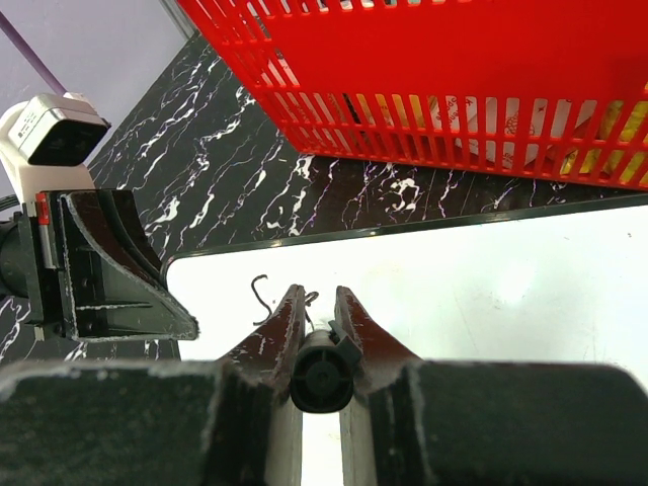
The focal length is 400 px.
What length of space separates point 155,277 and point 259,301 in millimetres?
83

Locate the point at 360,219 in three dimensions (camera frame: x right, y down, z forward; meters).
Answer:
(0.034, -0.029, 0.409)

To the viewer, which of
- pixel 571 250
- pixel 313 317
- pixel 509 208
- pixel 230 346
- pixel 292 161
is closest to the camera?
pixel 571 250

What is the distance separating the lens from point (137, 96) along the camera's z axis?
0.704 meters

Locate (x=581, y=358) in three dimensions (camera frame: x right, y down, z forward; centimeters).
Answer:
(12.6, 5.5, 19.5)

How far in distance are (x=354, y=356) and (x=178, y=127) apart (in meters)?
0.612

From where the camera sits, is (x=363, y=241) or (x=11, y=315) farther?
(x=11, y=315)

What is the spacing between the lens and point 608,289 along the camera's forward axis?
0.189 metres

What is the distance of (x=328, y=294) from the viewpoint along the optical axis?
237 millimetres

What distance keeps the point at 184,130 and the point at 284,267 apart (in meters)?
0.446

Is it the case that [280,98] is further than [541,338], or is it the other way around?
[280,98]

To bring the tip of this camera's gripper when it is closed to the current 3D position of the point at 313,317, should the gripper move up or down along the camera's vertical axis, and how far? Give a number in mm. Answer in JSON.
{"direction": "down", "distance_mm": 23}

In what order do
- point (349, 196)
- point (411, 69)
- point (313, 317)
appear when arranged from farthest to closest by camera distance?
1. point (349, 196)
2. point (411, 69)
3. point (313, 317)

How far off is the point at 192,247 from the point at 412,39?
32.8 cm

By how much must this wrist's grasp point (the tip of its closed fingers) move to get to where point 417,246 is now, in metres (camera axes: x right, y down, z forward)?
(0.051, -0.020, 0.068)

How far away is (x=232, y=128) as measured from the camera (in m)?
0.560

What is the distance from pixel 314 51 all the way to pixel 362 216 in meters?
0.165

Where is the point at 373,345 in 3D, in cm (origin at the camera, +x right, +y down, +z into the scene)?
(1.0, 2.2, 9.0)

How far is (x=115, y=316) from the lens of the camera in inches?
10.53

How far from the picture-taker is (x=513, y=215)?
203 millimetres

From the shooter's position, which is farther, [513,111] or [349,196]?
[349,196]

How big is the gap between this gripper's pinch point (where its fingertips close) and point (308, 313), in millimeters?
96

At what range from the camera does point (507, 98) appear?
288mm

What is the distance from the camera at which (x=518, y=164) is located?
34.4cm

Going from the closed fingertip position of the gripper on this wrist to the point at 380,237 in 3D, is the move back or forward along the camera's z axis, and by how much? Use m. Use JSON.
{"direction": "forward", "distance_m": 0.074}

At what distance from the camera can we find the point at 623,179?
12.44 inches

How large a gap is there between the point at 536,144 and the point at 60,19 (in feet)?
2.247
